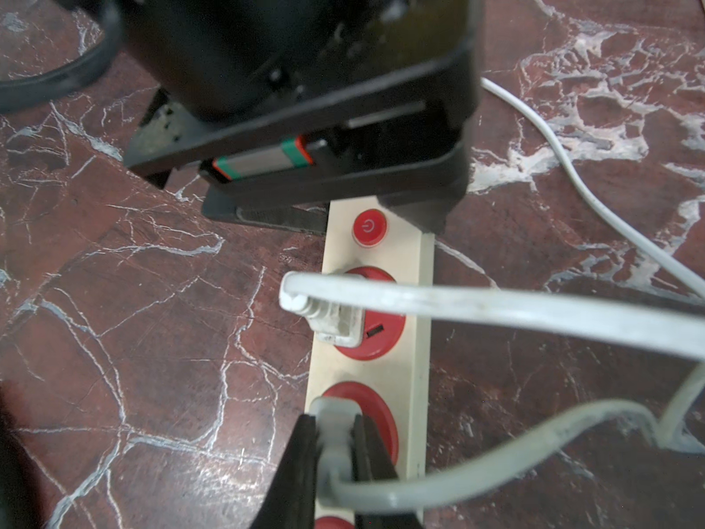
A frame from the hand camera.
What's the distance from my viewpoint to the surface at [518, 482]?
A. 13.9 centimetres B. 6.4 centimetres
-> A
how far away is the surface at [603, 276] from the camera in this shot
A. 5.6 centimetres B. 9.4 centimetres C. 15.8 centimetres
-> C
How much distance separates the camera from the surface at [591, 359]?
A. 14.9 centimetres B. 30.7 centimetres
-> A
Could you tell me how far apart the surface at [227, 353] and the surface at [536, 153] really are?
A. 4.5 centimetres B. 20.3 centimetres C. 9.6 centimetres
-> B
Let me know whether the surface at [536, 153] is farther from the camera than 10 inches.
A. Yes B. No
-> B
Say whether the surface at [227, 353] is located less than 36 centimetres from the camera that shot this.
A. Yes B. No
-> A
